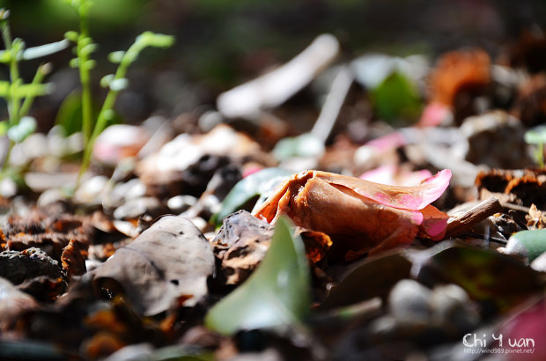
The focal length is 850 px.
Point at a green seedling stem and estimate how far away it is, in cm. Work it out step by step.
Position in the image: (116, 88)
Edge pixels: (77, 183), (150, 32)
Size in pixels = √((150 − 77)² + (183 − 32)²) = 168 px
Real size ≈ 5.3 cm
Distance = focal length × real size / size in pixels = 850 × 5.3 / 168 = 26.8 cm
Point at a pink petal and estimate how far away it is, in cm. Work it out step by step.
Position in the image: (396, 191)
Edge pixels: (320, 177), (443, 192)
Size in pixels = √((443 − 320)² + (192 − 177)²) = 124 px
Real size ≈ 3.0 cm
Distance = focal length × real size / size in pixels = 850 × 3.0 / 124 = 20.6 cm
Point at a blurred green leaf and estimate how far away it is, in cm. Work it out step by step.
Position in the image: (483, 276)
Edge pixels: (425, 262), (542, 288)
Size in pixels = √((542 − 425)² + (288 − 262)²) = 120 px
Real size ≈ 2.5 cm
Distance = focal length × real size / size in pixels = 850 × 2.5 / 120 = 17.7 cm
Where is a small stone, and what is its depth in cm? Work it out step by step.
Position in the image: (139, 208)
Edge pixels: (114, 212), (163, 205)
Size in pixels = √((163 − 114)² + (212 − 205)²) = 49 px
Real size ≈ 1.6 cm
Distance = focal length × real size / size in pixels = 850 × 1.6 / 49 = 27.8 cm
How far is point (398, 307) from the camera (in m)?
0.17
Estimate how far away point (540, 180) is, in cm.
23.5
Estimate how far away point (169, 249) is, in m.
0.19
